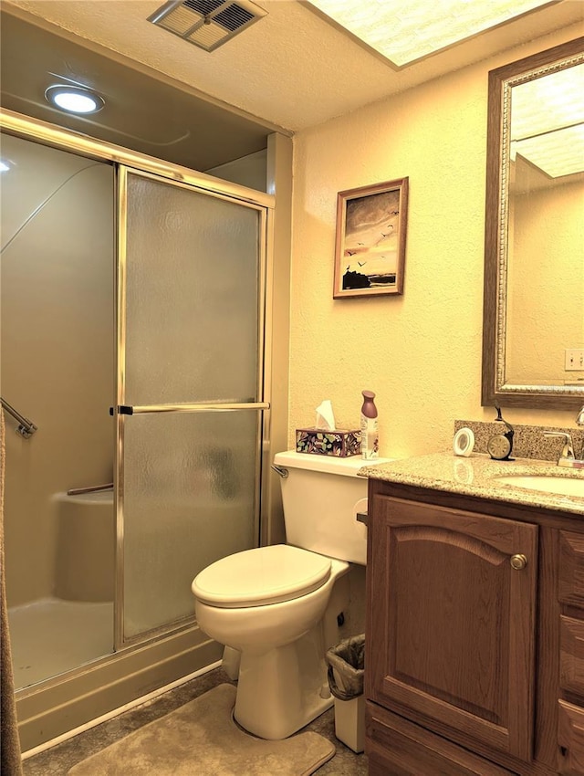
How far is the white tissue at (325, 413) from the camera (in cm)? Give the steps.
Endpoints: (326, 399), (327, 431)
Actual size ≈ 12.2 cm
Size in pixels = √((327 − 326)² + (431 − 399)²) = 32 px
Focal length ≈ 550 px
Distance from the camera = focal length × actual size ÷ size in pixels = 550 × 12.2 ÷ 32 = 209.7 cm
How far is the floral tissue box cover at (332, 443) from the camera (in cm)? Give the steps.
Endpoints: (295, 442), (361, 444)
Actual size ≈ 24.8 cm
Size in pixels = √((361 − 295)² + (444 − 442)²) = 66 px
Distance from the camera = focal length × actual size ÷ size in pixels = 550 × 24.8 ÷ 66 = 206.7 cm
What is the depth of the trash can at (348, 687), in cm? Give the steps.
Endpoints: (356, 635), (355, 753)
Actual size ≈ 36.0 cm
Size in pixels = √((356 − 355)² + (753 − 635)²) = 118 px
Distance from the camera = focal length × actual size ÷ size in pixels = 550 × 36.0 ÷ 118 = 167.8 cm
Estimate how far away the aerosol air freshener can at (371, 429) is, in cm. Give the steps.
Endpoints: (370, 391), (369, 459)
Actual size ≈ 25.0 cm
Size in pixels = √((370 − 369)² + (459 − 391)²) = 68 px
Distance from the camera = focal length × actual size ÷ size in pixels = 550 × 25.0 ÷ 68 = 202.2 cm
